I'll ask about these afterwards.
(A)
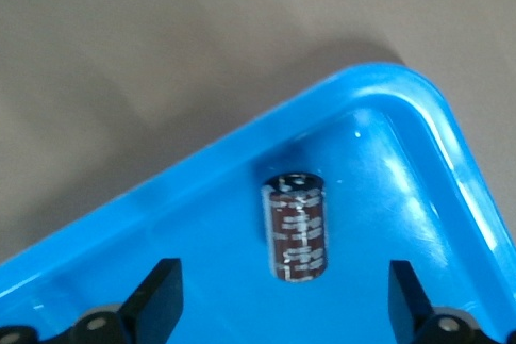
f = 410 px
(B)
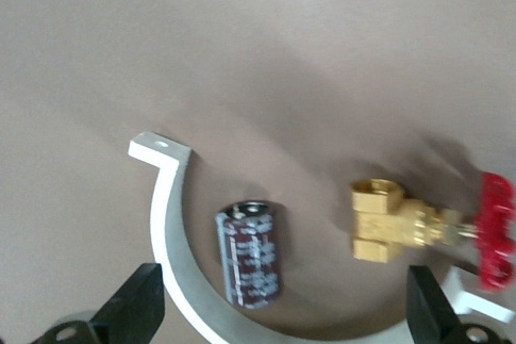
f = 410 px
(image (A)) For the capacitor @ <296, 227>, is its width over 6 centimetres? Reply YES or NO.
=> NO
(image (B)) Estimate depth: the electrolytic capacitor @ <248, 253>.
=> 20.0 centimetres
